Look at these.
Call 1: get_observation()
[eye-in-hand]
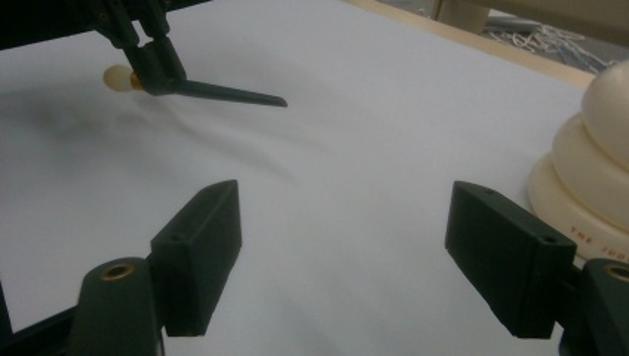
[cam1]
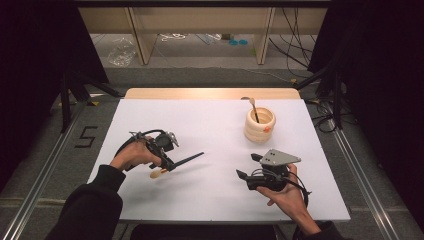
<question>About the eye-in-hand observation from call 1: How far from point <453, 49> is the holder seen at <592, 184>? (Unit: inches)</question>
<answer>Roughly 11.2 in.</answer>
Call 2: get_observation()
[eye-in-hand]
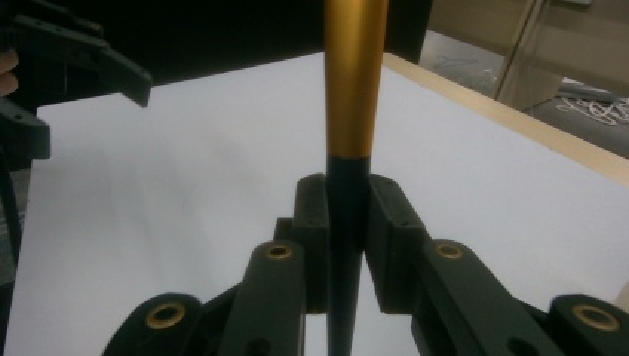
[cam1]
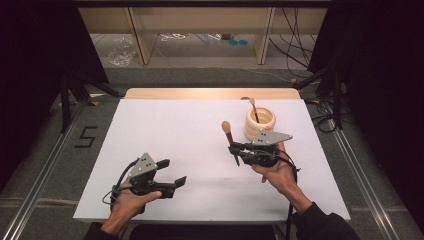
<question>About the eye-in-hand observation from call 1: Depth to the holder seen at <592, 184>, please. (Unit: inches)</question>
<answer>The camera is 7.0 in from the holder seen at <592, 184>.</answer>
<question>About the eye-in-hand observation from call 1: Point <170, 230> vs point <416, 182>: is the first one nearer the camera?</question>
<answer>Yes</answer>
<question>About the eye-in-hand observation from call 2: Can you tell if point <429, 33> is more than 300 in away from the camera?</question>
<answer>No</answer>
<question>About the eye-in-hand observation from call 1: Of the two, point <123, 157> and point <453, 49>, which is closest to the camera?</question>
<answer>Point <123, 157> is closer to the camera.</answer>
